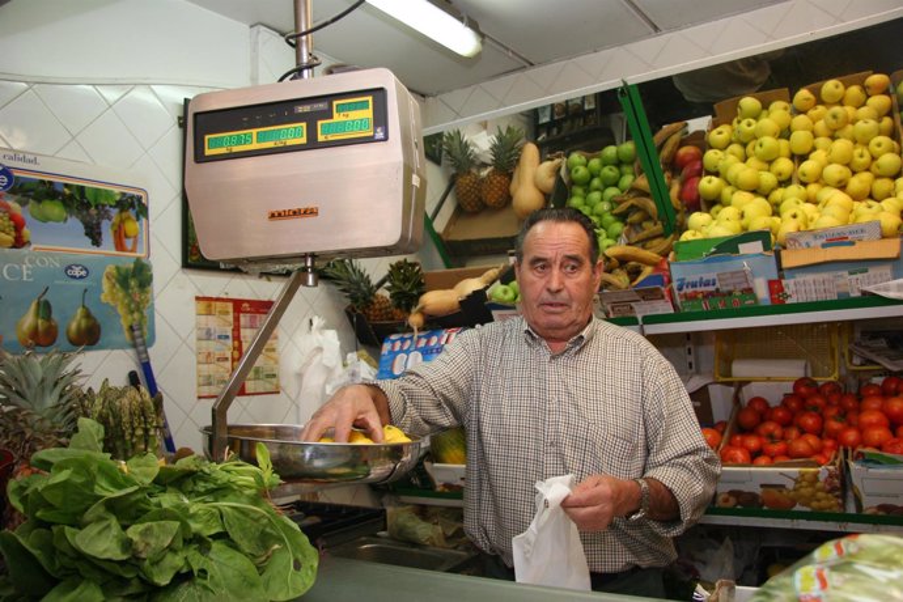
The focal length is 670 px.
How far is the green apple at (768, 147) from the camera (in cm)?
304.9
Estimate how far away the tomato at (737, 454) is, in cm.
279.5
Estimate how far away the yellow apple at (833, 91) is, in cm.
296.3
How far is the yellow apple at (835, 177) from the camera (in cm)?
286.9
